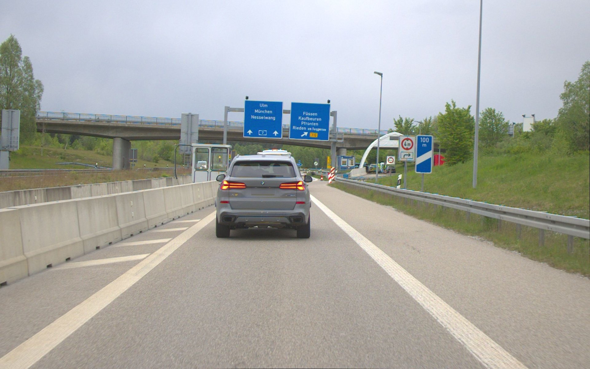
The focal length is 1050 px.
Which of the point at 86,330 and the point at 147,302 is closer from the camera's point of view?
the point at 86,330

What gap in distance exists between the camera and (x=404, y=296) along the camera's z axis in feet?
41.1

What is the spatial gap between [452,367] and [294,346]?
149 cm

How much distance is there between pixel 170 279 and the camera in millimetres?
14094

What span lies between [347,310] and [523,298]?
2449mm

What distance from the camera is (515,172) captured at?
55.5 meters

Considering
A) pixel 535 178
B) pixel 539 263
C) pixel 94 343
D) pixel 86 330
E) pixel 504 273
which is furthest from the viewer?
pixel 535 178

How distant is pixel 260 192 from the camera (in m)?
20.8

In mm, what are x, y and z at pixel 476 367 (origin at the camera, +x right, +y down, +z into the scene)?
(1401, 1419, 8043)

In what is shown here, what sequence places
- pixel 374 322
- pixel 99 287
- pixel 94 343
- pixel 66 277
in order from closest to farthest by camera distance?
pixel 94 343, pixel 374 322, pixel 99 287, pixel 66 277

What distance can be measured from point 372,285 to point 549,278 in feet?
9.28

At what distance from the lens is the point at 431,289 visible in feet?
43.7

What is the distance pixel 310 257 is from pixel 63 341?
8945 mm

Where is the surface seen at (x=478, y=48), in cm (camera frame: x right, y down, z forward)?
(731, -518, 4142)

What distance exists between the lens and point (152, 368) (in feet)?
26.2

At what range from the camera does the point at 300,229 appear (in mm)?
21668

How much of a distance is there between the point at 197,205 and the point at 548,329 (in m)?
24.0

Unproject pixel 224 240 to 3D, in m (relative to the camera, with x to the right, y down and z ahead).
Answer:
(-1.38, 1.20, 21.32)

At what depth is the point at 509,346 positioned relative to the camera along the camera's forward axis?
9077 millimetres

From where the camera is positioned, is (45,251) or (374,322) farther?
(45,251)

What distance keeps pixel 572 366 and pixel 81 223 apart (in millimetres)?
10538

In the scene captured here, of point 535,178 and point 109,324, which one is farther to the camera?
point 535,178

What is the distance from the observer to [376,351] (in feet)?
28.8
